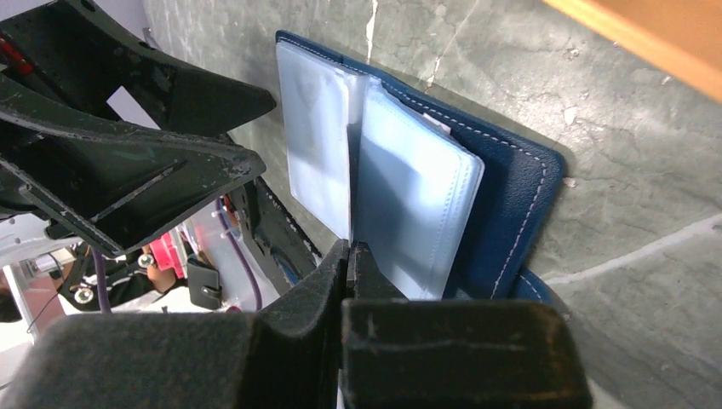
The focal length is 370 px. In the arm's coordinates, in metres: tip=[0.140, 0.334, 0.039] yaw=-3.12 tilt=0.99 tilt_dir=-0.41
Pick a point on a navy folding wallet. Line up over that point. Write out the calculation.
Navy folding wallet: pixel (524, 169)
Where the gripper would land: (387, 235)
Gap right in the image ≈ 0.050 m
Gap up in the image ≈ 0.046 m
Image right, in the arm's axes = (cos(yaw), sin(yaw)) = (cos(-3.12), sin(-3.12)) = (-1.000, -0.022)
Image up, in the arm's axes = (-sin(yaw), cos(yaw)) = (0.022, -1.000)
Move = gap right * image right + gap up * image up = 0.050 * (-1.000, -0.022) + 0.046 * (0.022, -1.000) = (-0.049, -0.047) m
Goal = tip + move = (0.140, 0.334) + (-0.049, -0.047) = (0.091, 0.287) m
Length of the move = sqrt((-0.049)^2 + (-0.047)^2) = 0.068 m
Lined up before the move (within 0.02 m)? 0.068 >= 0.02, so no
